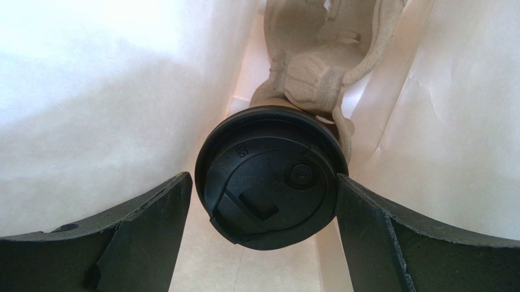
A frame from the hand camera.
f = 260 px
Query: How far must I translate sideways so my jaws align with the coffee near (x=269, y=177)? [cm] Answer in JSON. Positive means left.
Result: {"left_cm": -0.4}
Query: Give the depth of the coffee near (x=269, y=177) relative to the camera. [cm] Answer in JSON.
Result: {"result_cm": 14.6}
